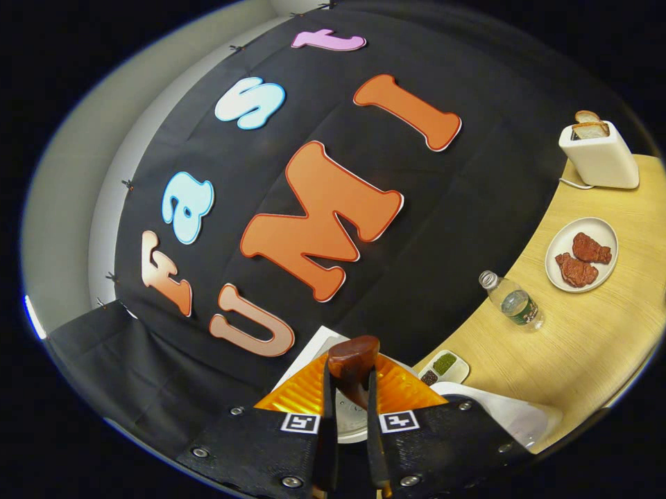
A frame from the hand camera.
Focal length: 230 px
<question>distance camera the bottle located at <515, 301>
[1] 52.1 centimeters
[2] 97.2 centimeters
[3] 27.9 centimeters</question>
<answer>[3]</answer>
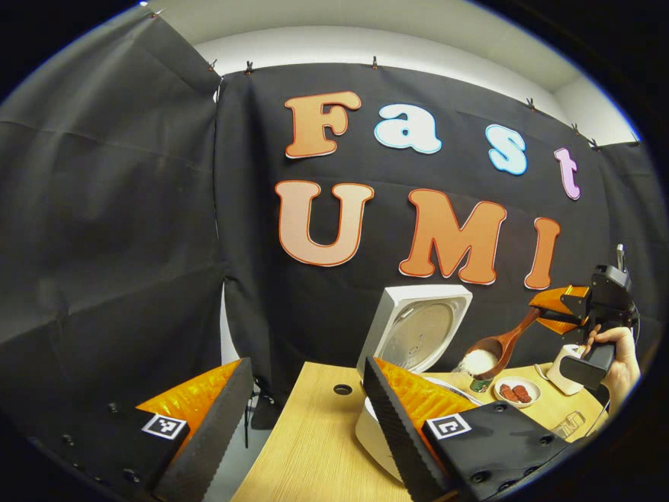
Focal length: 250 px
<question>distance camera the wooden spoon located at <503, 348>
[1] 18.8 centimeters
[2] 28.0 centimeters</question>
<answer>[2]</answer>
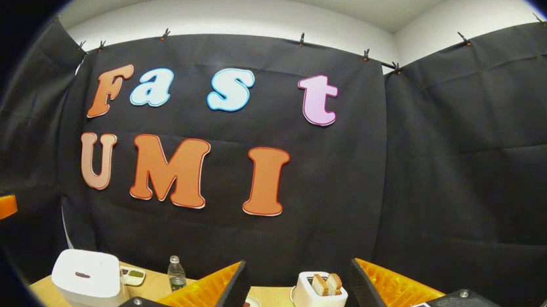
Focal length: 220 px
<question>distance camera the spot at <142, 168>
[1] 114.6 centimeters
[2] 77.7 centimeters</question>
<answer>[2]</answer>
